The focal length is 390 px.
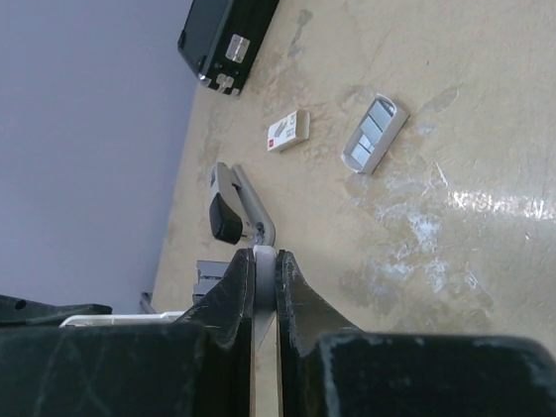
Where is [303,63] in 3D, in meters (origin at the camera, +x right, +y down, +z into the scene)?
(0.028, -0.159, 0.430)

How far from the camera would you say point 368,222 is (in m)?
0.306

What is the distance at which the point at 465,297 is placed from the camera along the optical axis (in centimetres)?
22.9

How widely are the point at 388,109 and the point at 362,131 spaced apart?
3.0 cm

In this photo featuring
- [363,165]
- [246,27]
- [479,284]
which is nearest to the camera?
[479,284]

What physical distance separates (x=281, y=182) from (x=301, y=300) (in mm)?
335

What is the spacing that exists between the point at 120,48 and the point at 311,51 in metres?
0.447

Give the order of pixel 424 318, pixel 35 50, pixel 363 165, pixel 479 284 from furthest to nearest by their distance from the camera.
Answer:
1. pixel 35 50
2. pixel 363 165
3. pixel 424 318
4. pixel 479 284

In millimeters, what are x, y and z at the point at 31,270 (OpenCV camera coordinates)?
(-432, 109, 668)

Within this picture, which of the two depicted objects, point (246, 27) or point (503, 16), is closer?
point (503, 16)

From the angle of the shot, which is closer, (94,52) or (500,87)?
(500,87)

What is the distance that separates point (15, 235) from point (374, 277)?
63.1cm

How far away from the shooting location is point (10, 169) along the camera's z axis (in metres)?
0.636

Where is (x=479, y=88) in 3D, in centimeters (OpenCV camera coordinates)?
(12.7, -7.6, 24.6)

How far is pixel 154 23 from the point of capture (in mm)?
729

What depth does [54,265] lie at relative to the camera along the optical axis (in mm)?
686

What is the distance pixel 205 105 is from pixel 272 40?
21.6cm

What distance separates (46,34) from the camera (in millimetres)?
642

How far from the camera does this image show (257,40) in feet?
1.720

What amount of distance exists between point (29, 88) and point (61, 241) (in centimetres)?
26.5

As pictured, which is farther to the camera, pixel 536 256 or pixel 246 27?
pixel 246 27

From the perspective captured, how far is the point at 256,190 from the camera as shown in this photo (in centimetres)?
47.1

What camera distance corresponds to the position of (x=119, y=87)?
710 millimetres
